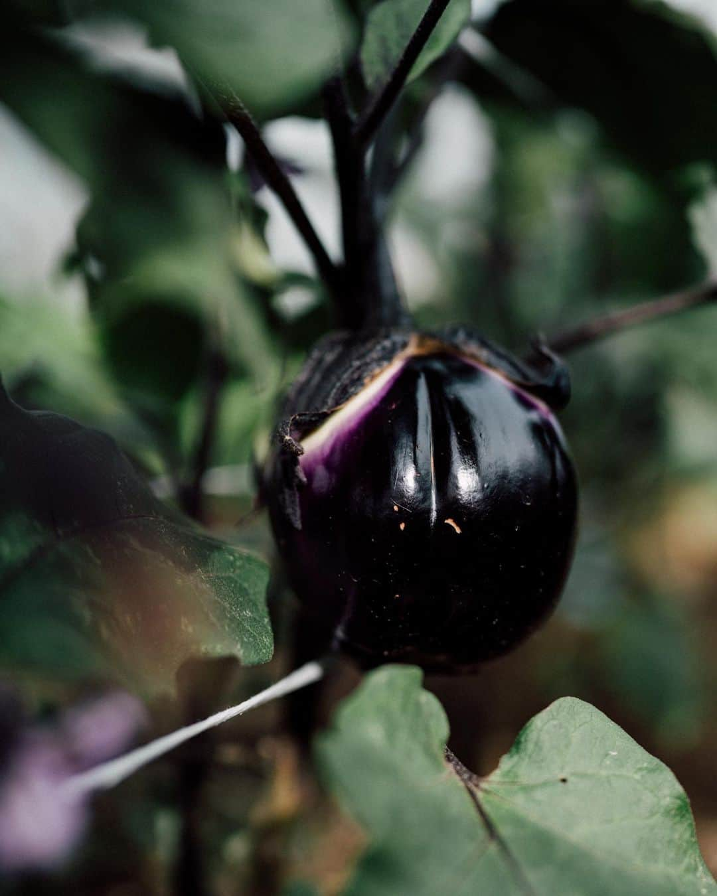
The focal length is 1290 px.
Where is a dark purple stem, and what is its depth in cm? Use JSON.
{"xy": [277, 183], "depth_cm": 42.4}
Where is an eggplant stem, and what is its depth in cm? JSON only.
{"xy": [360, 228], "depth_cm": 45.4}
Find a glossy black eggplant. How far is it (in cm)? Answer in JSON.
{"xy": [424, 496], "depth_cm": 39.2}
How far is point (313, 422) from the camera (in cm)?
40.6
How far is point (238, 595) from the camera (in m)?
0.386
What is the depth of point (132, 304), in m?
0.600
